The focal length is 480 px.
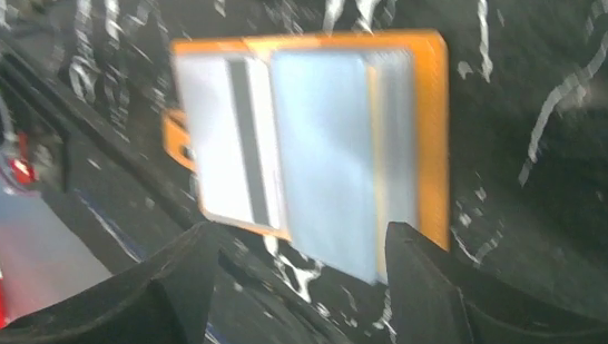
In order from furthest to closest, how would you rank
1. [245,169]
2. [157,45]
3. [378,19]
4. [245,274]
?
[245,274] > [157,45] > [245,169] > [378,19]

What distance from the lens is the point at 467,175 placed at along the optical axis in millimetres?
181

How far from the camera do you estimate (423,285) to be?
0.326 feet

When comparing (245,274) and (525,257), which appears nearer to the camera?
(525,257)

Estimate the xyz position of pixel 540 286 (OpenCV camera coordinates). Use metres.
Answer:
(0.087, 0.042, 0.176)

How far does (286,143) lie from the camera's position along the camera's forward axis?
212mm

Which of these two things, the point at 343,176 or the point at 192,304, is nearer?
the point at 192,304

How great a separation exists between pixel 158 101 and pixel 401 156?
177mm

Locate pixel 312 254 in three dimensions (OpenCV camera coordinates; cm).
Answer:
(0.4, 3.8, 22.4)

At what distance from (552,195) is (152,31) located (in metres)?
0.226

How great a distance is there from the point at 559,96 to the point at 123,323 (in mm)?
142

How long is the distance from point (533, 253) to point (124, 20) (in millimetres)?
258

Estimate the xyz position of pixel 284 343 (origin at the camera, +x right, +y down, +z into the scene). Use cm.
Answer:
(-1.2, 10.7, 30.2)

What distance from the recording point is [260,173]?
0.788 feet

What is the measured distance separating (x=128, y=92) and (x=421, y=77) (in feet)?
0.705

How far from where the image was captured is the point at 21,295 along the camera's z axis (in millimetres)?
678

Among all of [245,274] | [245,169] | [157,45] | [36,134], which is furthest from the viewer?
[36,134]

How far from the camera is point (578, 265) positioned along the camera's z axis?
16.5cm

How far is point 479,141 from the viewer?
0.173 m

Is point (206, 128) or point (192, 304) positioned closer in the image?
point (192, 304)

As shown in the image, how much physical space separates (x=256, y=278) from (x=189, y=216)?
6.4 centimetres

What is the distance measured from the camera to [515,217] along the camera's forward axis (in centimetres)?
17.4

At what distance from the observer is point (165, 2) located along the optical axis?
262 millimetres
